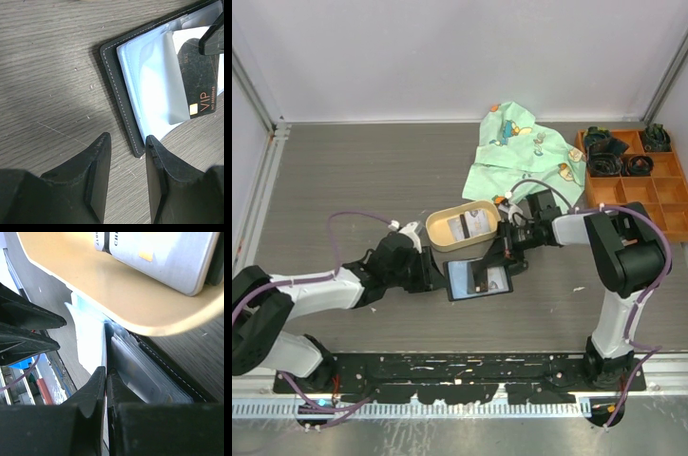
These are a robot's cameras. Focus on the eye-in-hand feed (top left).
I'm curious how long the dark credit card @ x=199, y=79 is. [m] 0.077 m
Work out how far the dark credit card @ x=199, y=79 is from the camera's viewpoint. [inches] 7.4 in
